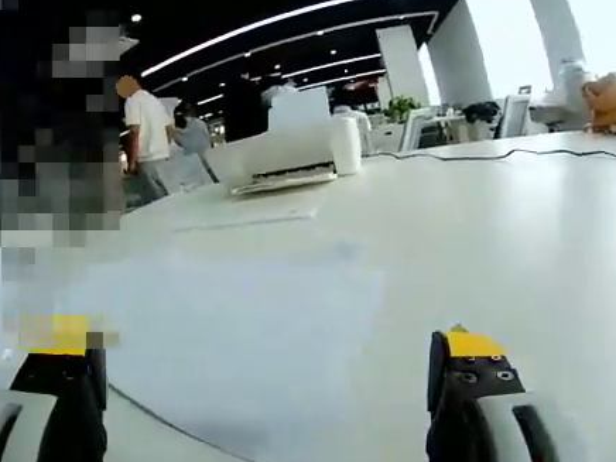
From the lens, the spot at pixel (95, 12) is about 74.2 in away.
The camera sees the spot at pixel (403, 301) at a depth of 8.7 in.
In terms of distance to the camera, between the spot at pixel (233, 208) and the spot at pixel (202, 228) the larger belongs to the spot at pixel (233, 208).
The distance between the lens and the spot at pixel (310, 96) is 38.3 in.
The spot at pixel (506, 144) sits 28.7 in from the camera.
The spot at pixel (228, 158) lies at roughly 30.7 in from the camera.
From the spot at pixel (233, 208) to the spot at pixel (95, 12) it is 128.5 in.
